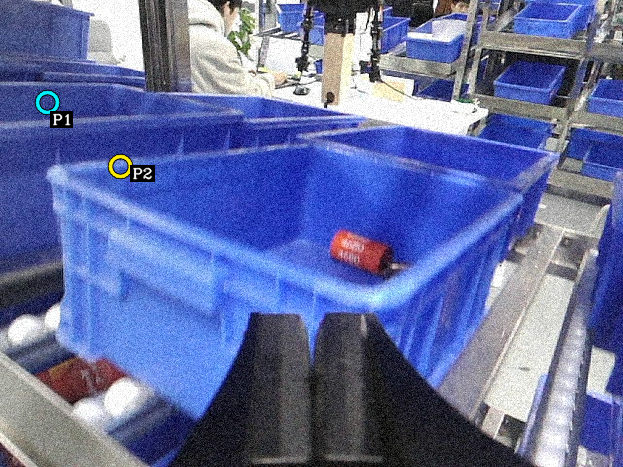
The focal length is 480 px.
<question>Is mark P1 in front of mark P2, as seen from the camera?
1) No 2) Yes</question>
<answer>1)</answer>
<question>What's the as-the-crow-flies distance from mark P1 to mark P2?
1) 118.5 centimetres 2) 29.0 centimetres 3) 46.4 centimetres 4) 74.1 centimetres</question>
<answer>3)</answer>
